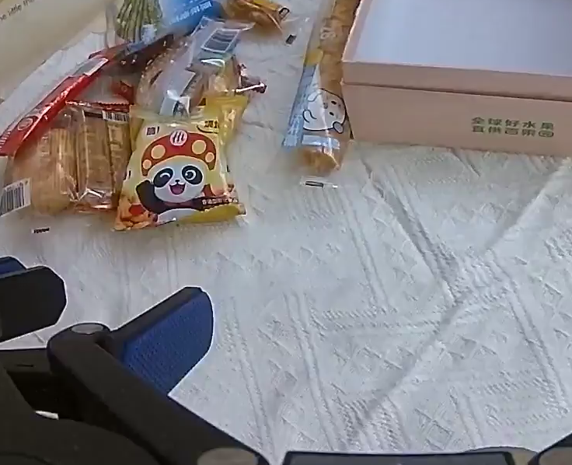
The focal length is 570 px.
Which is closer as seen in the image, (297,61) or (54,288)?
(54,288)

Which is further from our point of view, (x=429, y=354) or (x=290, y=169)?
(x=290, y=169)

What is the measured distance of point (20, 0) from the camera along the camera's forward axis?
0.482 m

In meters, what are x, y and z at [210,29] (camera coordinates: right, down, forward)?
(-0.062, -0.153, 0.425)

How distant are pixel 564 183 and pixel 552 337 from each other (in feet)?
0.317

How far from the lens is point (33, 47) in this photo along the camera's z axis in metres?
0.501

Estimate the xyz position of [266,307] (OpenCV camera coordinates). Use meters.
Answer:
(-0.012, 0.042, 0.324)

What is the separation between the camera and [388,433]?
0.273 m

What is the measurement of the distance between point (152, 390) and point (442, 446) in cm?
22.2

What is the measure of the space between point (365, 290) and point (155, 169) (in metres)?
0.150

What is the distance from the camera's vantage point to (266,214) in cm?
35.7

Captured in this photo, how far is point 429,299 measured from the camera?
30.1 cm

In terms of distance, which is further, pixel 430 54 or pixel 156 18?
pixel 156 18

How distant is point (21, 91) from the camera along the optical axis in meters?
0.485

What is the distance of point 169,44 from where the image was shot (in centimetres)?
43.5

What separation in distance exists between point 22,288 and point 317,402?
177 millimetres

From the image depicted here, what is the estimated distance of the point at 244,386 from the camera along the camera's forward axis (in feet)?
1.000

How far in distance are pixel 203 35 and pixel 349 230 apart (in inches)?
7.72

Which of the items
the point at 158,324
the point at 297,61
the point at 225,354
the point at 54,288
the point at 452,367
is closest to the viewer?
the point at 158,324

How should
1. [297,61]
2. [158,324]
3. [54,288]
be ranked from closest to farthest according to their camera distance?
[158,324] → [54,288] → [297,61]

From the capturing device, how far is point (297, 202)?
355mm

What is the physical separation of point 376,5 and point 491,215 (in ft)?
0.535

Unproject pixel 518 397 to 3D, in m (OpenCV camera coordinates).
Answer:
(0.111, 0.085, 0.263)
